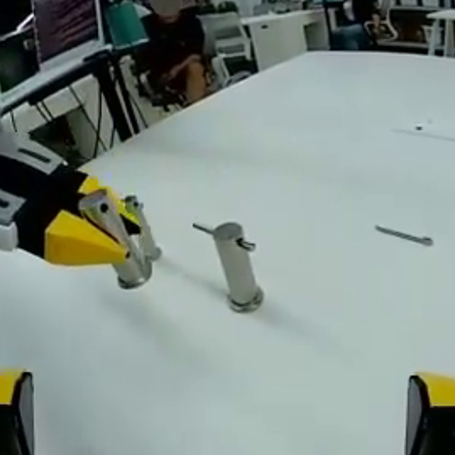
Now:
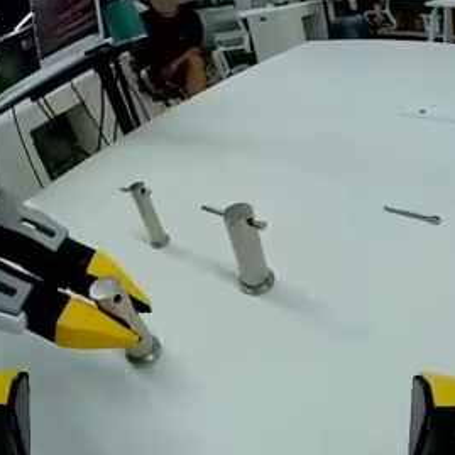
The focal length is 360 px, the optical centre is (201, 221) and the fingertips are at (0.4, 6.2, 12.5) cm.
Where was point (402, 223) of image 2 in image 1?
[393, 243]
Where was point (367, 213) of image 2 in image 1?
[359, 232]
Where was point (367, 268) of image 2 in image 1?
[357, 287]
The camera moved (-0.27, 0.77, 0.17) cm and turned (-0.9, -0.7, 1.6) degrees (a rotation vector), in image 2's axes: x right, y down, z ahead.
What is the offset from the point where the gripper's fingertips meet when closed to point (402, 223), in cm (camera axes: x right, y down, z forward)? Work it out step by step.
In image 1: (393, 243)
Lens distortion: too large to triangulate
Estimated depth: about 26.1 cm
Right of the camera: about 16.4 cm
Down from the camera: about 0.2 cm
Offset = (right, down, depth) - fingertips = (16.4, 0.2, 26.1) - (0.4, 6.2, 12.5) = (16.0, -6.0, 13.6) cm
Would the fingertips close on that exact spot? no
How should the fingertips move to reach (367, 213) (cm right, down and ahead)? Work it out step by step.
In image 1: (359, 232)
Lens distortion: too large to triangulate
Estimated depth: about 28.4 cm
Right of the camera: about 14.2 cm
Down from the camera: about -0.6 cm
Offset = (right, down, depth) - fingertips = (14.2, -0.6, 28.4) - (0.4, 6.2, 12.5) = (13.8, -6.8, 15.9) cm
Would the fingertips close on that exact spot? no
